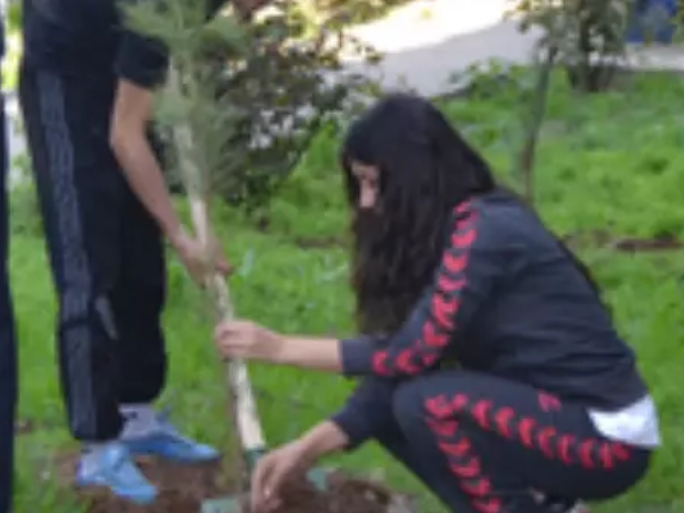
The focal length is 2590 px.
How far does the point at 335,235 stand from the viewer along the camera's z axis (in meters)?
10.3

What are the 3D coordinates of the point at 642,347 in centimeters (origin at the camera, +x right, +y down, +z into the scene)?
(93, 28, 809)

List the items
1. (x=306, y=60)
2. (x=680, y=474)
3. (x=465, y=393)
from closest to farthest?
(x=465, y=393) → (x=680, y=474) → (x=306, y=60)

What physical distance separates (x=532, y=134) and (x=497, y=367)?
1913 millimetres

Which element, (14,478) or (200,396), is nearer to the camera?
(14,478)

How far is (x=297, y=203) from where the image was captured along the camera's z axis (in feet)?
36.4

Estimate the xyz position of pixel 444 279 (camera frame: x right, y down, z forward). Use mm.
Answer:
(208, 46, 5299)

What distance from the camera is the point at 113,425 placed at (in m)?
6.18

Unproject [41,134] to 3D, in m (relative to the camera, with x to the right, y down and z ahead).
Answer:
(-0.71, -0.29, 6.08)

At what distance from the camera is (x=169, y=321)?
822 centimetres

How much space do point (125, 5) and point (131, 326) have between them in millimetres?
1151

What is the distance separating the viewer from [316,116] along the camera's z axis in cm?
1147

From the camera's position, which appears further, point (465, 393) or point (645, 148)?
point (645, 148)

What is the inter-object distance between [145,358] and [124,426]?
0.18 meters

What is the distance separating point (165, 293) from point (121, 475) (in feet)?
1.75

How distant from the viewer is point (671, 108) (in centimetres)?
1474

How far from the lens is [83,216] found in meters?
6.08

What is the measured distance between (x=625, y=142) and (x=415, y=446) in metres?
8.13

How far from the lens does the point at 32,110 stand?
240 inches

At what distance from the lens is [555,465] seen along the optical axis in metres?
5.36

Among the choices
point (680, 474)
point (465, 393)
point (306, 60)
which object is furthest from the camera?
point (306, 60)

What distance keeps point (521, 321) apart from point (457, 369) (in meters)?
0.19

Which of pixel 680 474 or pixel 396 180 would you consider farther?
pixel 680 474
